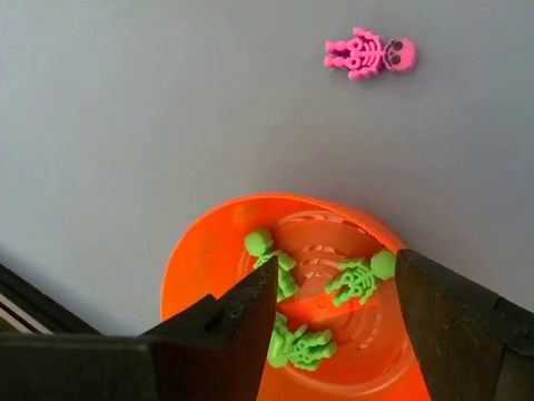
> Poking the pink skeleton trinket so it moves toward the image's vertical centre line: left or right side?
right
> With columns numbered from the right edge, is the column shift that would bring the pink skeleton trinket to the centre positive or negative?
positive
